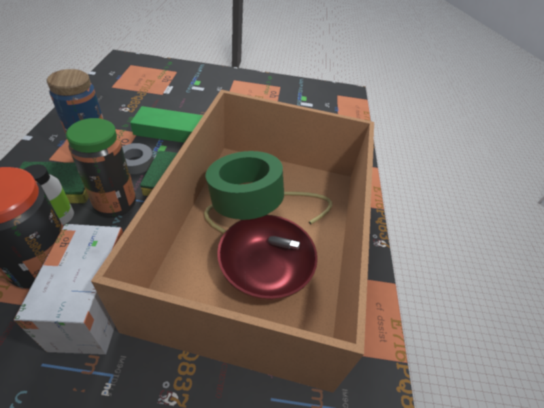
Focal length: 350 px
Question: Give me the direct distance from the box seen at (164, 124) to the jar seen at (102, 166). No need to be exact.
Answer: 23 centimeters.

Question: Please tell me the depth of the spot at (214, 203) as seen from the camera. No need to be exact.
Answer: 51 centimeters.

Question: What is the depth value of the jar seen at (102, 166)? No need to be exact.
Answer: 46 centimeters.

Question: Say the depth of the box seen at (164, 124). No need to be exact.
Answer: 66 centimeters.

